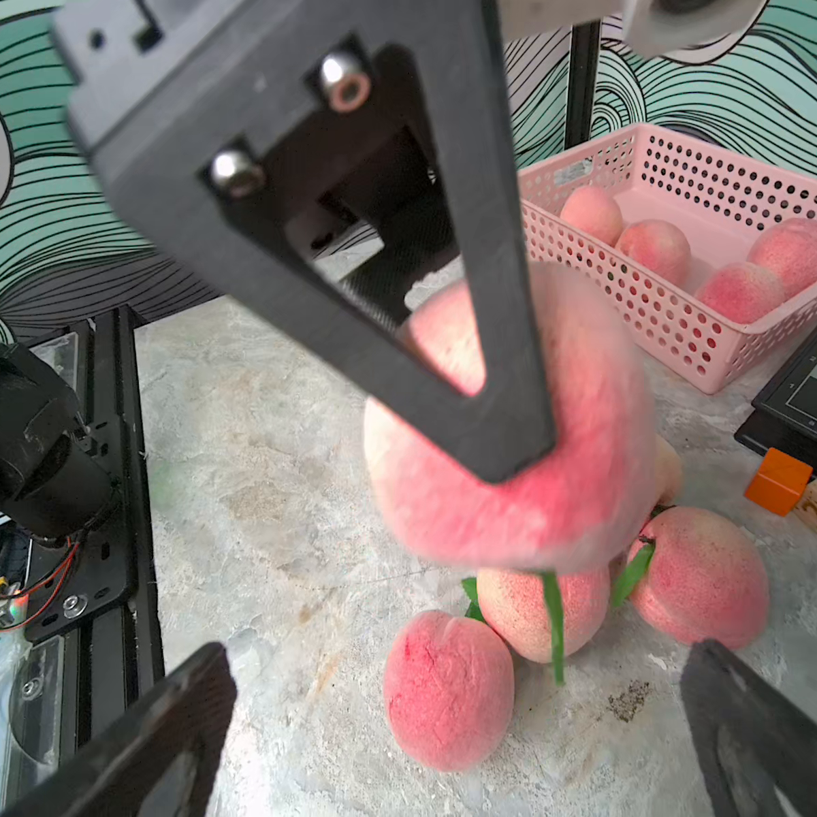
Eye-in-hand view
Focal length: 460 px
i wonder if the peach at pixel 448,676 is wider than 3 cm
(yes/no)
Yes.

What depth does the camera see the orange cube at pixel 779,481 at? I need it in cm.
32.6 cm from the camera.

